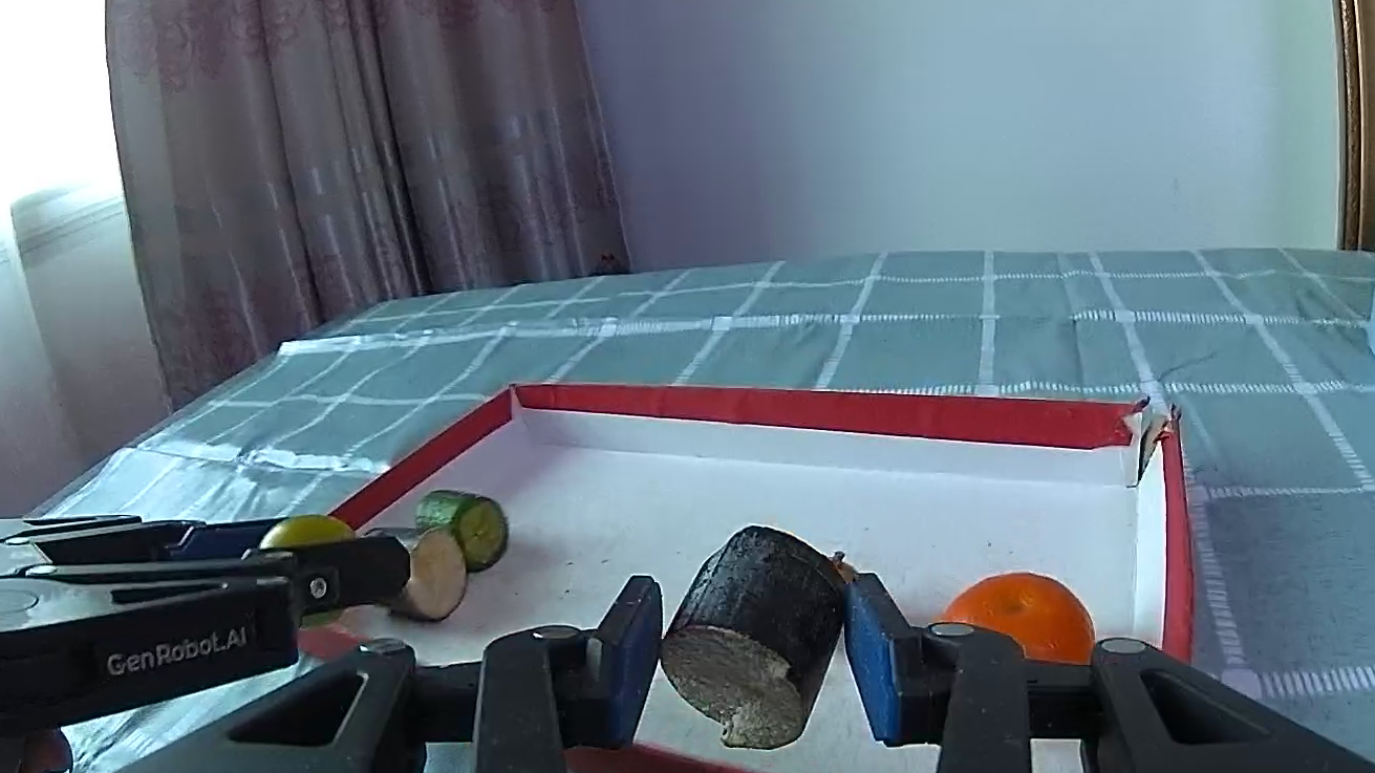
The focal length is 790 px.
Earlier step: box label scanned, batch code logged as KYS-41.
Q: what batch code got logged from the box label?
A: KYS-41
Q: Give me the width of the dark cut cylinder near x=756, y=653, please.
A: 0.028 m
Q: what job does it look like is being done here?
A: picking and placing produce-like items at a shallow box
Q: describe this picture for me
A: A gripper holds a dark cylindrical piece with a rough grey end over a shallow white box with red edges, with an orange fruit and other cut pieces around it and a second gripper at the left.
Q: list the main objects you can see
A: dark cut cylinder, orange fruit, green and pale cut pieces, yellow-green round item, red-edged white tray, grippers, checked cloth, curtain
